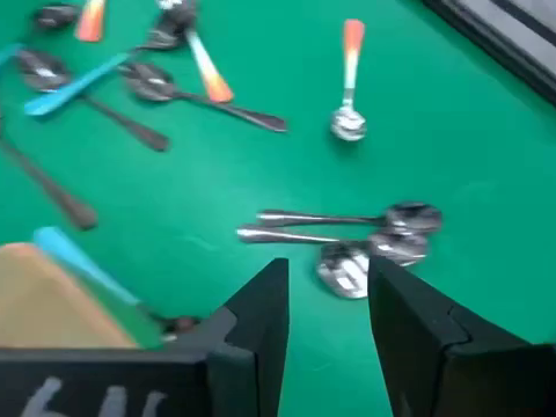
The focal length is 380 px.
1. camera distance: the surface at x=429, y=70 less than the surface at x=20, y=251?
no
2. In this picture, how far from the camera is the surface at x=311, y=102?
about 41.5 cm
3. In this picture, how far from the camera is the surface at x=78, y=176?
about 36.4 cm
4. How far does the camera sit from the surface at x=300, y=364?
about 32.3 cm
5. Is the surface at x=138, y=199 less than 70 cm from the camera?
yes
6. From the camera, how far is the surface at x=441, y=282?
about 35.7 cm
